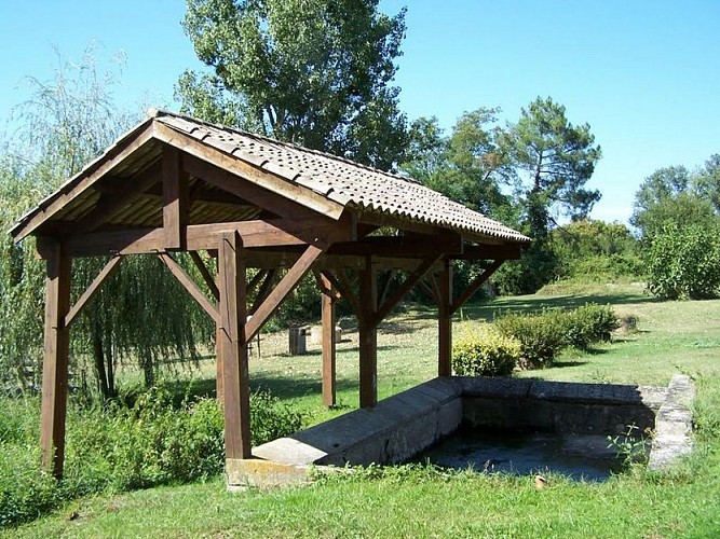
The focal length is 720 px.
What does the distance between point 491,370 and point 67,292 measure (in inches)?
332

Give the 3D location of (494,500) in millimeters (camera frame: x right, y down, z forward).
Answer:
(984, 1689, 5262)

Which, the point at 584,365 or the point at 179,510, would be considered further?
the point at 584,365

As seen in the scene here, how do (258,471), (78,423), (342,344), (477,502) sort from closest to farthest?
(477,502) < (258,471) < (78,423) < (342,344)

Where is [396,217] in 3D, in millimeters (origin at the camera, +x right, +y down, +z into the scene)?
(331, -473, 6512)

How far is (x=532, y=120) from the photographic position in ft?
143

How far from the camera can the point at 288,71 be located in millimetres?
25250

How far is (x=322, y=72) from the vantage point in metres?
25.9

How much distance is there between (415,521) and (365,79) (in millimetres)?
24045

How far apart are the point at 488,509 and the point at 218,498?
2.30m

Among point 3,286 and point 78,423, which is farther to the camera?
point 3,286

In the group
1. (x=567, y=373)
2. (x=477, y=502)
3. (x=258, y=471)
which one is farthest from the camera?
(x=567, y=373)

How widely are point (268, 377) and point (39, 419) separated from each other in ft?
25.7

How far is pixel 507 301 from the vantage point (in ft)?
118

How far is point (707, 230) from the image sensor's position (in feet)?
101

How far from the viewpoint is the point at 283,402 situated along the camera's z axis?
1226 centimetres

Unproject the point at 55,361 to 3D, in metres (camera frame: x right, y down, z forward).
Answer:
(-3.16, 0.96, 7.49)

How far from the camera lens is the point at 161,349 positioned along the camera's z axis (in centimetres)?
1278

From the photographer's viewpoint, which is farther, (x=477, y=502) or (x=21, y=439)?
(x=21, y=439)

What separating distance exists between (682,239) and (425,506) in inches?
1053

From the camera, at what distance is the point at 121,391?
11.6 metres

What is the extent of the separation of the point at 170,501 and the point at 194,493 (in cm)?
31

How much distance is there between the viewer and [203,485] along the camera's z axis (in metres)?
6.81
